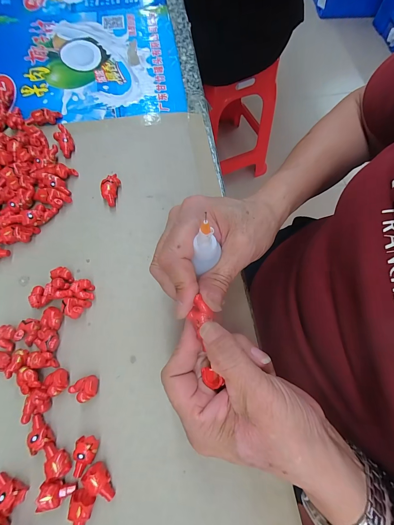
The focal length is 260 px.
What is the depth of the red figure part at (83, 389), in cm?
21.4
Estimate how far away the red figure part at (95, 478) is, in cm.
19.0
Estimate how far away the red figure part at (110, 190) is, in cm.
28.4
